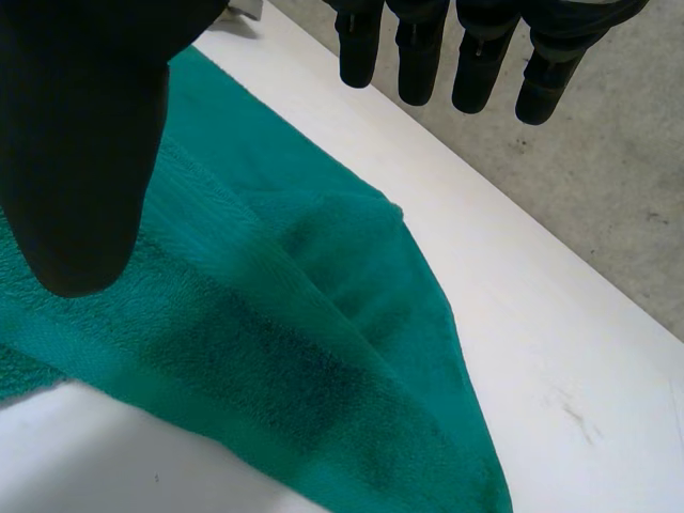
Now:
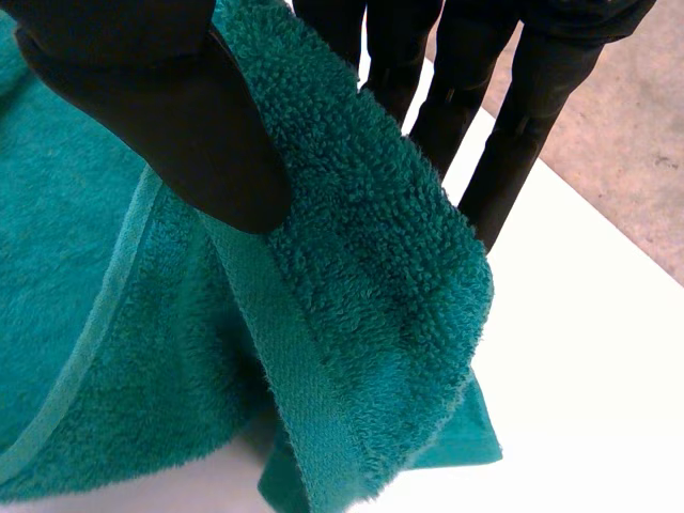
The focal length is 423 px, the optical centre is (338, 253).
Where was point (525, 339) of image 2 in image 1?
[556, 428]
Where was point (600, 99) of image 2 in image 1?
[586, 157]
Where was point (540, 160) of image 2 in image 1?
[530, 216]
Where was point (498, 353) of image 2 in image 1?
[532, 450]
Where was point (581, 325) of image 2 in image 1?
[606, 402]
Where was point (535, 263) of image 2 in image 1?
[549, 332]
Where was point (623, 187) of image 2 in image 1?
[615, 243]
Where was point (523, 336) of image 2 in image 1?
[553, 424]
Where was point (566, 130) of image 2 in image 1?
[555, 187]
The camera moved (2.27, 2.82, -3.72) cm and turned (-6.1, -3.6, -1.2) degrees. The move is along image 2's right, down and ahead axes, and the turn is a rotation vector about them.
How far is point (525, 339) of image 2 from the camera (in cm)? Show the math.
Same point in image 1: (556, 428)
Lens distortion: small
With the camera's turn undone = (556, 428) rotated by (6.1, 3.6, 1.2) degrees = (578, 387)
Parallax in x = 578 - 525 = 53 px
Pixels from centre = 578 - 338 = 240 px
Depth = (focal length * move right - pixels from centre * move ahead) / parallax = (423 * 2.27 - 240 * (-3.72)) / 53 = (960.21 - (-892.8)) / 53 = 1853.01 / 53 = 35.0 cm
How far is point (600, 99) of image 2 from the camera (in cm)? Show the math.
Same point in image 1: (586, 157)
Lens distortion: small
With the camera's turn undone = (586, 157) rotated by (6.1, 3.6, 1.2) degrees = (634, 109)
Parallax in x = 634 - 600 = 34 px
Pixels from centre = 634 - 338 = 296 px
Depth = (focal length * move right - pixels from centre * move ahead) / parallax = (423 * 2.27 - 296 * (-3.72)) / 34 = (960.21 - (-1101.12)) / 34 = 2061.33 / 34 = 60.6 cm
